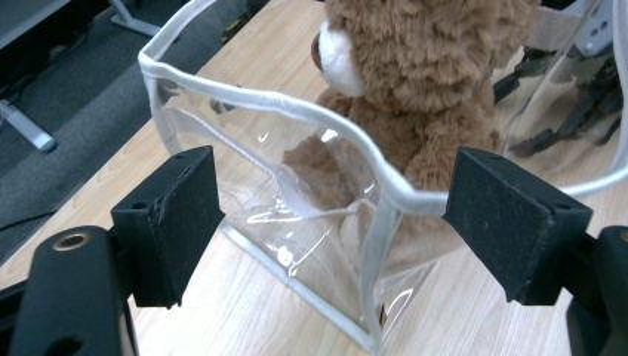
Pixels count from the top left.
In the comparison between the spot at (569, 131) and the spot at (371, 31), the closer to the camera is the spot at (371, 31).
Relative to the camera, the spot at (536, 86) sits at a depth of 0.34 m.
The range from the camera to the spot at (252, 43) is 0.51 m.
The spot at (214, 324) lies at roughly 0.30 m from the camera.
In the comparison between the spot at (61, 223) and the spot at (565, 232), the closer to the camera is the spot at (565, 232).
